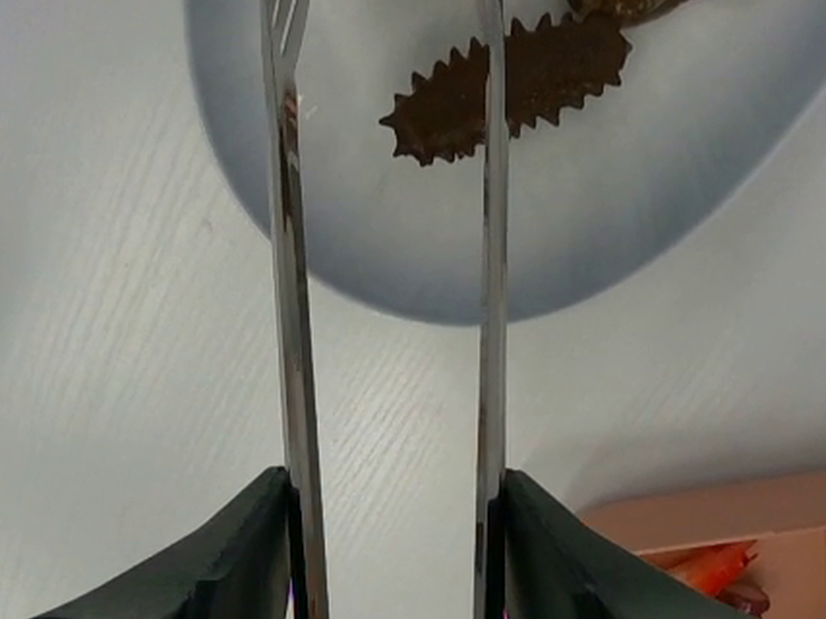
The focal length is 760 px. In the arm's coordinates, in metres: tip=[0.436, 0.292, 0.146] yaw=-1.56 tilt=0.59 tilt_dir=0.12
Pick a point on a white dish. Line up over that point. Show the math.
White dish: pixel (612, 186)
Where the gripper would land: (424, 330)
Offset right in the picture ~ 0.061 m
Offset up in the picture ~ 0.051 m
Picture right, in the arm's axes = (cos(yaw), sin(yaw)) = (cos(-1.56), sin(-1.56)) = (0.011, -1.000)
Picture up, in the arm's axes = (-sin(yaw), cos(yaw)) = (1.000, 0.011)
Move = offset right * picture right + offset up * picture up = 0.061 * (0.011, -1.000) + 0.051 * (1.000, 0.011) = (0.052, -0.060) m
Goal = tip + move = (0.436, 0.292) + (0.052, -0.060) = (0.488, 0.232) m
Distance to move = sqrt(0.052**2 + (-0.060)**2) = 0.079 m
Lined up already (within 0.02 m)? 0.079 >= 0.02, so no
